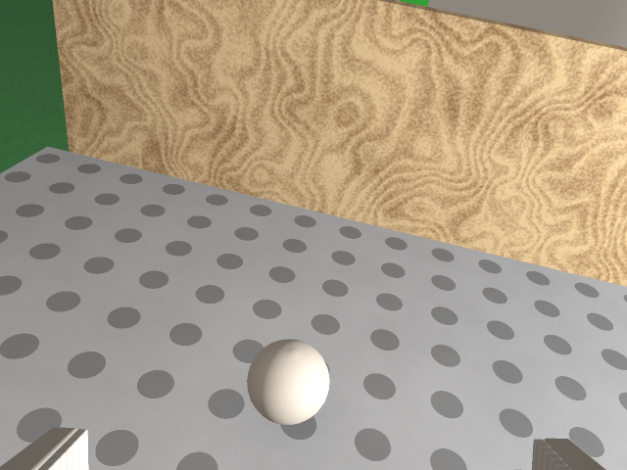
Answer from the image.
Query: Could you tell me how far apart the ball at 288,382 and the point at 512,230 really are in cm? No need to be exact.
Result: around 30 cm
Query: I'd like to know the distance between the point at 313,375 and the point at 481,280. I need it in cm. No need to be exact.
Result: around 20 cm
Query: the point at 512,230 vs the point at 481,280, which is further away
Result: the point at 512,230
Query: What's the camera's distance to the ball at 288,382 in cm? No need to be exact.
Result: around 23 cm
